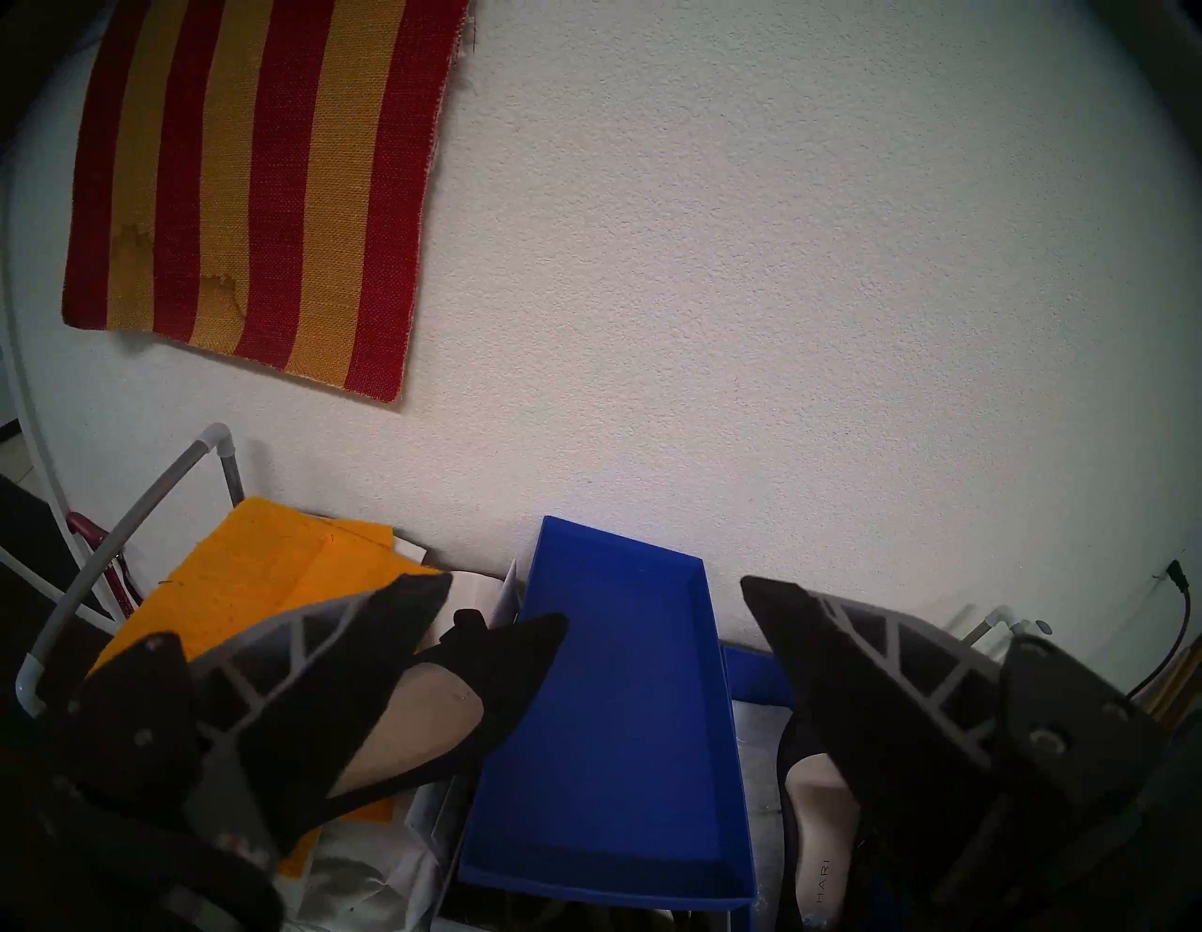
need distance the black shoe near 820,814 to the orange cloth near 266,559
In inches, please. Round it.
~18 inches.
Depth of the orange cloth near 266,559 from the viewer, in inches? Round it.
~12 inches.
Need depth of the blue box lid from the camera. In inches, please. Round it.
~12 inches.
